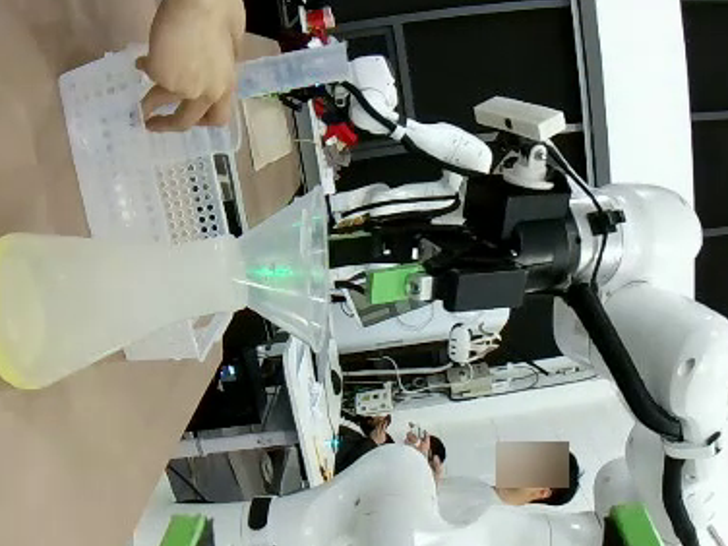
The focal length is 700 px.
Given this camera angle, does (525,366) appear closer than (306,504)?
No

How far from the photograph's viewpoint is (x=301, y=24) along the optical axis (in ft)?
12.790

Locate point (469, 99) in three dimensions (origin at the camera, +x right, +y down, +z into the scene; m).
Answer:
(0.701, -1.183, 4.625)

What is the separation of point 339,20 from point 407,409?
2.843 meters

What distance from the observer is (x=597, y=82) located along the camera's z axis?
430.9cm

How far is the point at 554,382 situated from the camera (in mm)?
5123

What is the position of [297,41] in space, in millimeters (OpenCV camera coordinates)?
(-400, -1354, 3943)

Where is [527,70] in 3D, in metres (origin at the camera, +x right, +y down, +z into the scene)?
(1.083, -1.381, 4.516)

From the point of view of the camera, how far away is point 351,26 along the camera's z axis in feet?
14.743

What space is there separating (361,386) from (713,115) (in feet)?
10.705

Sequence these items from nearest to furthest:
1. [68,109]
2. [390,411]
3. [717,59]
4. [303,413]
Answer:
[68,109] < [303,413] < [717,59] < [390,411]

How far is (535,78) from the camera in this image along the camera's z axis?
14.866 ft

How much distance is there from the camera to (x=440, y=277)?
1.510 ft

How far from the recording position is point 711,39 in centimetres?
411.0

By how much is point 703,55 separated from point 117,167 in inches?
179.60

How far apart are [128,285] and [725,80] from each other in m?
4.780

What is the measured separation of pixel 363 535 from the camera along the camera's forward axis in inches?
32.07

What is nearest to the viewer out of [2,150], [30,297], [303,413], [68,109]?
[30,297]

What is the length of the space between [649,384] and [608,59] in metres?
4.134

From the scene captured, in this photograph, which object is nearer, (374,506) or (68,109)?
(68,109)

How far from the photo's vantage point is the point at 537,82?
4.536 metres

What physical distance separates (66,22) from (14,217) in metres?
0.222
